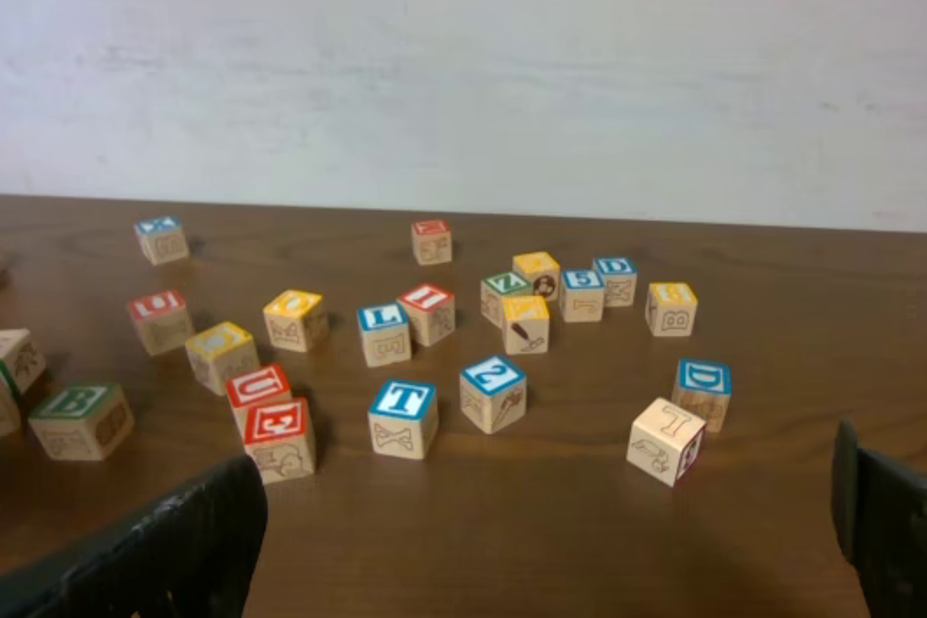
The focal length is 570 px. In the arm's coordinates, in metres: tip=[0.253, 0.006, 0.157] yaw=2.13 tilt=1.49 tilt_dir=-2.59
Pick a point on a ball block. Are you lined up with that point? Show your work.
Ball block: pixel (81, 422)
Going straight down, the gripper lands: below the picture
Offset right in the picture ≈ -0.238 m
Offset up in the picture ≈ 0.157 m
Picture right, in the arm's axes = (cos(yaw), sin(yaw)) = (cos(2.13), sin(2.13)) = (-0.531, 0.848)
Picture up, in the arm's axes = (-sin(yaw), cos(yaw)) = (-0.848, -0.531)
Move = offset right · picture right + offset up · picture up = -0.238 · (-0.531, 0.848) + 0.157 · (-0.848, -0.531) = (-0.007, -0.285) m
Goal = tip + move = (0.253, 0.006) + (-0.007, -0.285) = (0.246, -0.279) m
Distance to move = √((-0.007)² + (-0.285)²) = 0.285 m
Lined up (within 0.02 m)? 0.285 ≥ 0.02, so no
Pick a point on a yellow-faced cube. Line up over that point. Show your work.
Yellow-faced cube: pixel (672, 300)
Going straight down, the gripper lands: below the picture
Offset right in the picture ≈ 0.098 m
Offset up in the picture ≈ 0.306 m
Picture right, in the arm's axes = (cos(yaw), sin(yaw)) = (cos(2.13), sin(2.13)) = (-0.531, 0.848)
Picture up, in the arm's axes = (-sin(yaw), cos(yaw)) = (-0.848, -0.531)
Move = offset right · picture right + offset up · picture up = 0.098 · (-0.531, 0.848) + 0.306 · (-0.848, -0.531) = (-0.312, -0.079) m
Goal = tip + move = (0.253, 0.006) + (-0.312, -0.079) = (-0.059, -0.073) m
Distance to move = √((-0.312)² + (-0.079)²) = 0.322 m
Lined up before the move (within 0.02 m)? 0.322 ≥ 0.02, so no
